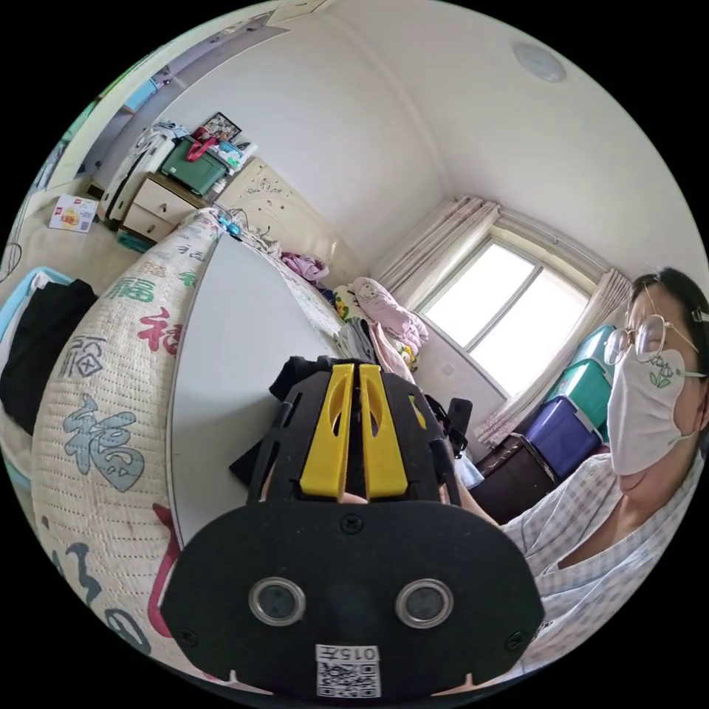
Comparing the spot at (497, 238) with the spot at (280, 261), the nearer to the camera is the spot at (280, 261).
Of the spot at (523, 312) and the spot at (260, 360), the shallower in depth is the spot at (260, 360).
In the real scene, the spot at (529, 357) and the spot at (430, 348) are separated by 1.1 m, point to point.
